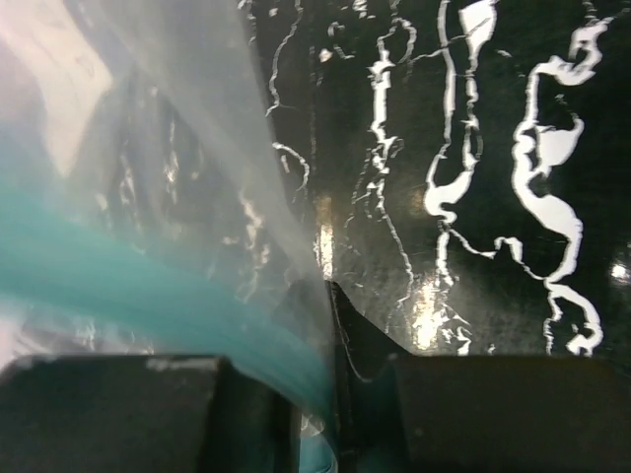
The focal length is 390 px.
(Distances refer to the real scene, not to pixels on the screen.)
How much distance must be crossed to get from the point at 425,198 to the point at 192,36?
195mm

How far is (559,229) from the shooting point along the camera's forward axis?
15.5 cm

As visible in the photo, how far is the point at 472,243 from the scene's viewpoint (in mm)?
177

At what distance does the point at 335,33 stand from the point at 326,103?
0.117ft

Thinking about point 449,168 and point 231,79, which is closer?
point 449,168

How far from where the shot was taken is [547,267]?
16.0 cm

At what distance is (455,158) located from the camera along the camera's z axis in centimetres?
17.6

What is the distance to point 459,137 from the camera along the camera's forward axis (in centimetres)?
17.4

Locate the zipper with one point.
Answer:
(149,297)

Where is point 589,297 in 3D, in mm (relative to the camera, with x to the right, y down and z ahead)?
(108, 23, 153)

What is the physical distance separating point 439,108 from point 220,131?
0.15m

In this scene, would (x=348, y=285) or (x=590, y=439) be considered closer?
(x=590, y=439)

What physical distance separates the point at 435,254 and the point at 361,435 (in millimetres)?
139

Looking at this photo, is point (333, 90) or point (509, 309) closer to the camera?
point (509, 309)

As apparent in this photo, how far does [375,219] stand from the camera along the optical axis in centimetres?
20.5

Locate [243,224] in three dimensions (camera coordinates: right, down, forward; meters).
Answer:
(-0.052, -0.011, 0.261)

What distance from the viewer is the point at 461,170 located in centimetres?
17.5

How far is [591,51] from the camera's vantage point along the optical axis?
14.2cm
